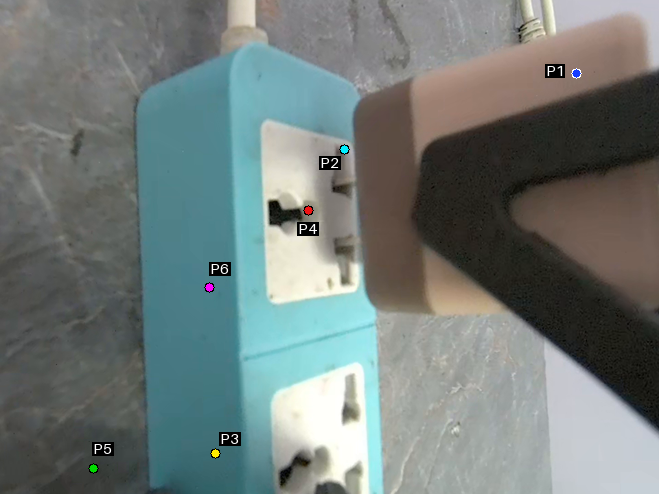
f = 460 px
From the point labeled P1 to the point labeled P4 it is 5 centimeters.
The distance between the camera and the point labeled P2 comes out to 11 centimeters.
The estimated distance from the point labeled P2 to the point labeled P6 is 5 centimeters.
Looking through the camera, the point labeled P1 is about 8 centimeters away.
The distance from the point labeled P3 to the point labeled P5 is 3 centimeters.
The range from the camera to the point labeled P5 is 9 centimeters.
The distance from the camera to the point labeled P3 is 8 centimeters.
